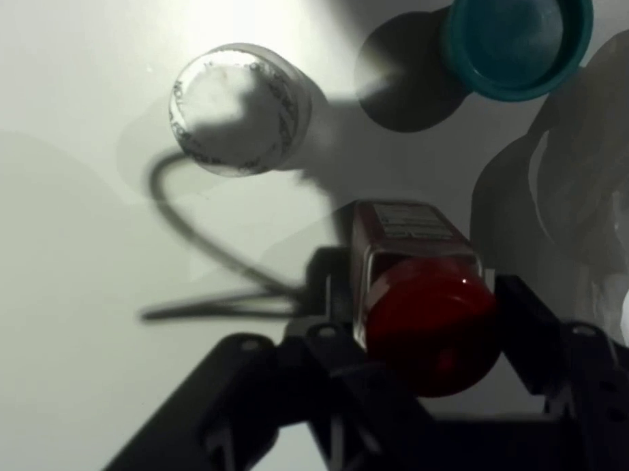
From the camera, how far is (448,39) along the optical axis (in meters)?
0.185

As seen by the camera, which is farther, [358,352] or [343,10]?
[343,10]

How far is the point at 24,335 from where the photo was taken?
0.281m

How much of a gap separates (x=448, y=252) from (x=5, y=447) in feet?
0.958

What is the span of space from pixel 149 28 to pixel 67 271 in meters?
0.132

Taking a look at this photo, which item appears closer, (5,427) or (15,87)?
(15,87)

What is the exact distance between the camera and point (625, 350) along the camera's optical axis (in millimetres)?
123

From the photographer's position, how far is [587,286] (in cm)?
21.7

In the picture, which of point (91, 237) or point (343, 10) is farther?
point (91, 237)

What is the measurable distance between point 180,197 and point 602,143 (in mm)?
199

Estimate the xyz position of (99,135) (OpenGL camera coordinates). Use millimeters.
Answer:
(-104, 49, -247)

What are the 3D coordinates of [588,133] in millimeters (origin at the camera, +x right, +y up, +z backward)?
(127, 48, -227)

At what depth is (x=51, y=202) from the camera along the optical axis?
25.8 centimetres

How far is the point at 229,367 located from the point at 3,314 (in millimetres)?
225

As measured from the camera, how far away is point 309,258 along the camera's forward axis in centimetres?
26.3

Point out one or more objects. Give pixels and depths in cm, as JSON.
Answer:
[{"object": "red cap", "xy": [433, 322], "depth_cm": 14.2}]

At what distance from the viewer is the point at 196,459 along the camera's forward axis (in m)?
0.084

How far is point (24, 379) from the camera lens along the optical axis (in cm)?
28.9
